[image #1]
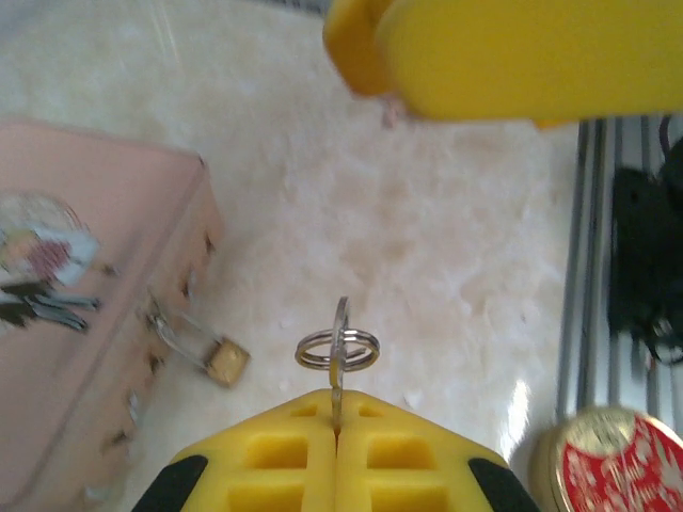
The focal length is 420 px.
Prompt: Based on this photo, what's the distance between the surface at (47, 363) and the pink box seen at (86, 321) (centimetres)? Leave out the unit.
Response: 2.9

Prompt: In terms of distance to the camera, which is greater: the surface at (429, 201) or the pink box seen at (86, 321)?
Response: surface at (429, 201)

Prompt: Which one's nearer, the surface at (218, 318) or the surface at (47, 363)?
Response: surface at (47, 363)

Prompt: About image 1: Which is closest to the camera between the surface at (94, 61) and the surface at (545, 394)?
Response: surface at (545, 394)

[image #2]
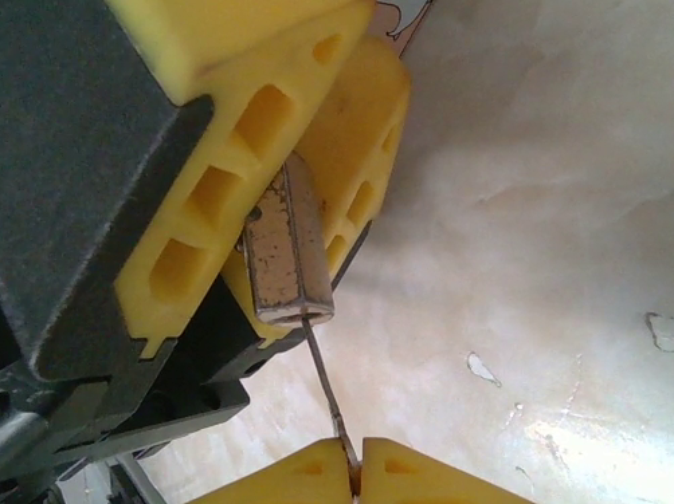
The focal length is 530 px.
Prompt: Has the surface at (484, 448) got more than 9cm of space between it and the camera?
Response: Yes

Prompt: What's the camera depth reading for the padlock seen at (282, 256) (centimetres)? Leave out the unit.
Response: 8.4

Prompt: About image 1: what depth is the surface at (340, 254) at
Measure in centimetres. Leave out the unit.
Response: 37.9

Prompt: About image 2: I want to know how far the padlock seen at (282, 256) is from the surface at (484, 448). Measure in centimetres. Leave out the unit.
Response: 9.5

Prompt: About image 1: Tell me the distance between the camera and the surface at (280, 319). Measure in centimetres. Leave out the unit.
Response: 34.3

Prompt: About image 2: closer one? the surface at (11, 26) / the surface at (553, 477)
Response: surface at (11, 26)

